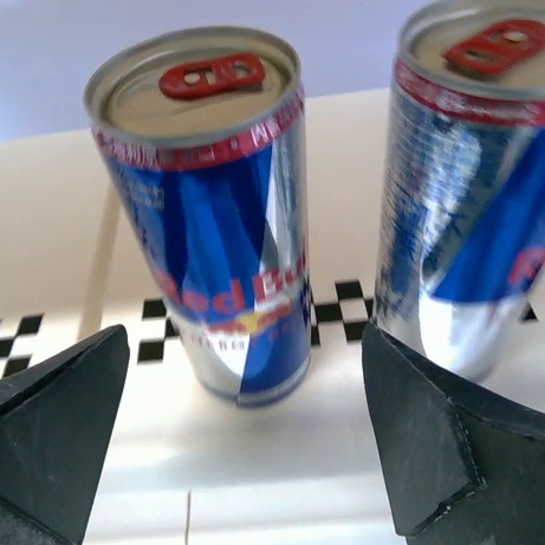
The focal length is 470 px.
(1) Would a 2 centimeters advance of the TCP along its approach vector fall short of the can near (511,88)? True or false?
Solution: false
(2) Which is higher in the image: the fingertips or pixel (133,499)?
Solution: the fingertips
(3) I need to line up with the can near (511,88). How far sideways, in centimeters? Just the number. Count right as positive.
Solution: 5.6
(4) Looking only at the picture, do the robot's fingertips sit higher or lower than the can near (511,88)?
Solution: lower
